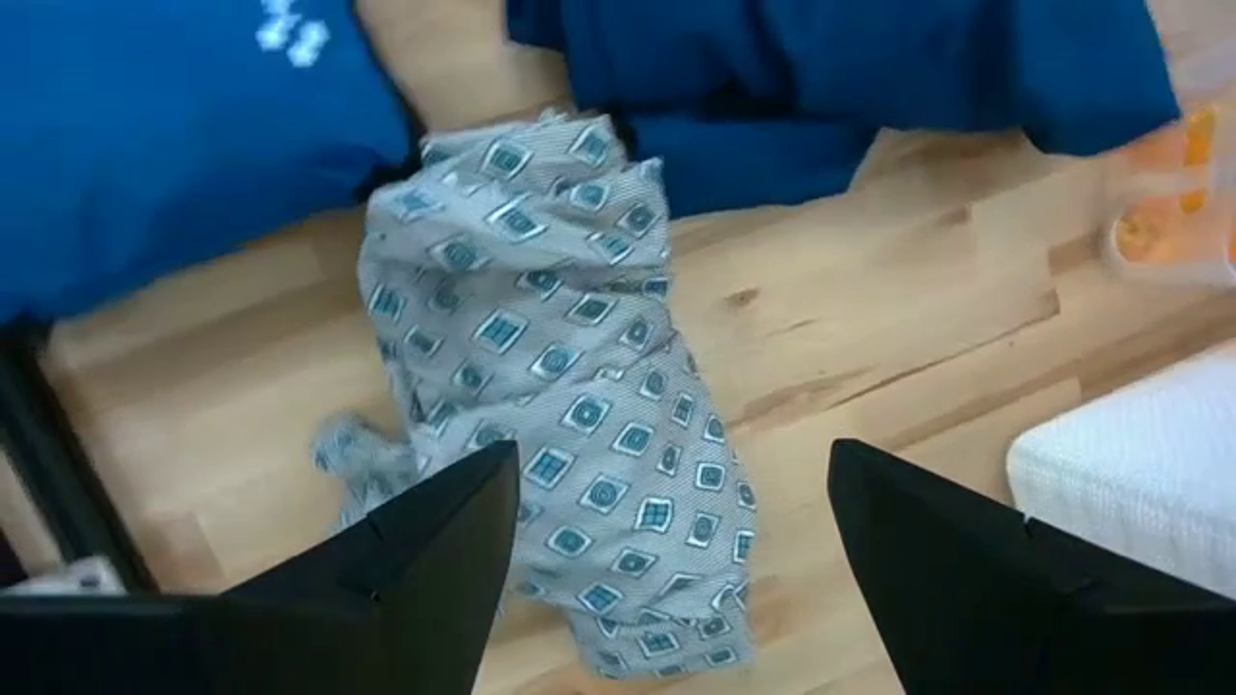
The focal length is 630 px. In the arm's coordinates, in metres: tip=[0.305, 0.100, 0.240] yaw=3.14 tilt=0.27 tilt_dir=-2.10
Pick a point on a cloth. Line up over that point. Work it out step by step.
Cloth: pixel (512, 263)
Going straight down, the gripper lands at: (594, 353)
Error right in the picture ~ -0.035 m
Error up in the picture ~ 0.039 m
Picture right, in the arm's axes = (cos(yaw), sin(yaw)) = (cos(3.14), sin(3.14)) = (-1.000, 0.002)
Picture up, in the arm's axes = (-sin(yaw), cos(yaw)) = (-0.002, -1.000)
Move = error right * picture right + error up * picture up = -0.035 * (-1.000, 0.002) + 0.039 * (-0.002, -1.000) = (0.035, -0.039) m
Goal = tip + move = (0.305, 0.100) + (0.035, -0.039) = (0.340, 0.061) m
Length of the move = sqrt(0.035**2 + (-0.039)**2) = 0.052 m
Lined up to begin with (within 0.02 m)? 0.052 >= 0.02, so no
